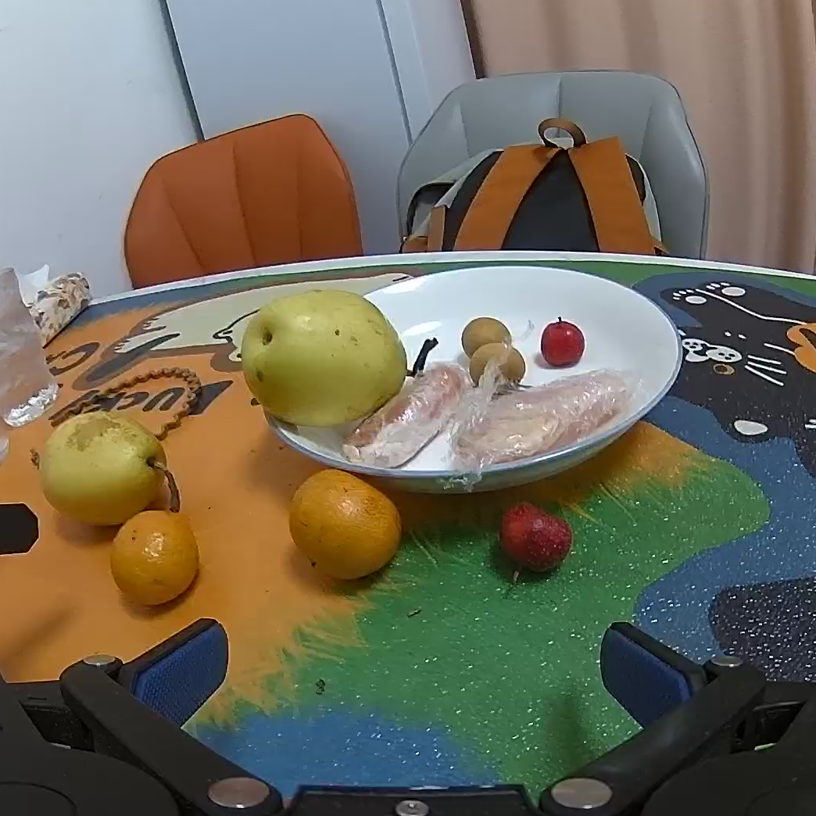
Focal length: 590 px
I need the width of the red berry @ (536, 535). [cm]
2.6 centimetres.

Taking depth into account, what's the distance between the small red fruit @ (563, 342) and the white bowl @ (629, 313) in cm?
4.1 centimetres.

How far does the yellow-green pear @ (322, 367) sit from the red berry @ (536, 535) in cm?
10.9 centimetres.

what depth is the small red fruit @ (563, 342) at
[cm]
30.2 centimetres.

